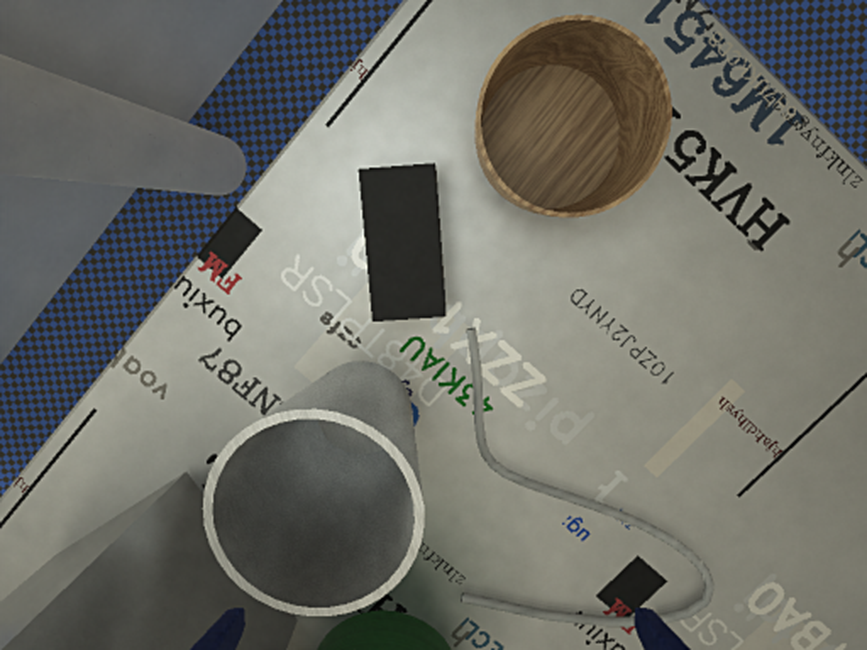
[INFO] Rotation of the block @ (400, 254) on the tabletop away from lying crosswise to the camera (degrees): 86°
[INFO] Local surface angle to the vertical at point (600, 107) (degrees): 90°
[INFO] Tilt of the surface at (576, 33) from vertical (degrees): 1°
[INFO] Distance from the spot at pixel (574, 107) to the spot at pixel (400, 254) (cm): 9.9 centimetres
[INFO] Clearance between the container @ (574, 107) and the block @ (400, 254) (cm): 1.7 centimetres
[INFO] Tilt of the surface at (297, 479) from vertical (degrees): 6°
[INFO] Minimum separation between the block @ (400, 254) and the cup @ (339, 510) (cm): 2.1 centimetres
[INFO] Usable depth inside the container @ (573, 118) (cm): 5.3 centimetres
